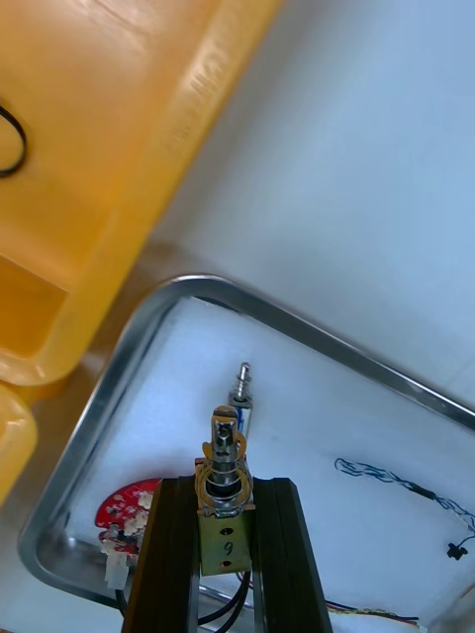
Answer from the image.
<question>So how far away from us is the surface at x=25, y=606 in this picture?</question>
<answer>323mm</answer>
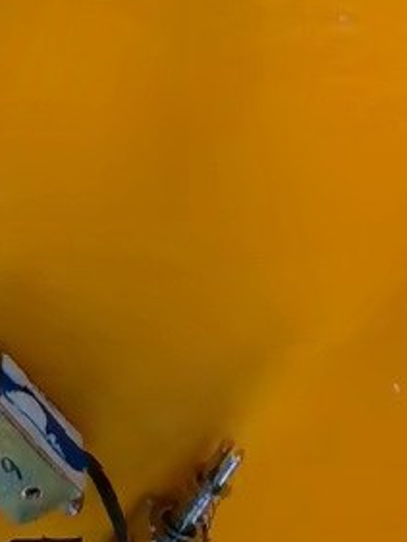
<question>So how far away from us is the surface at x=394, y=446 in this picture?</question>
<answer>178mm</answer>
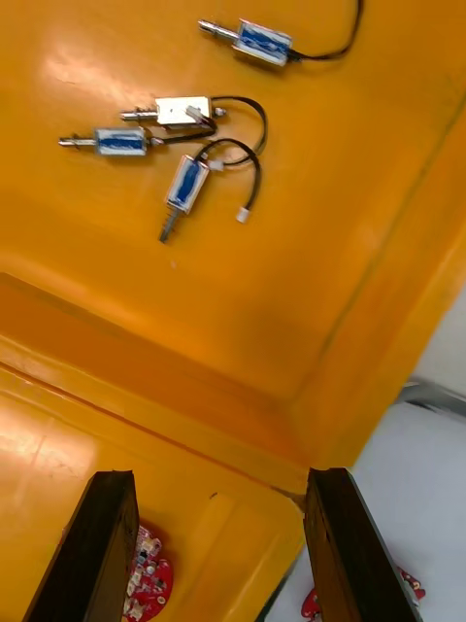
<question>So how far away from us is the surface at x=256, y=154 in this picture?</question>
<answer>232mm</answer>
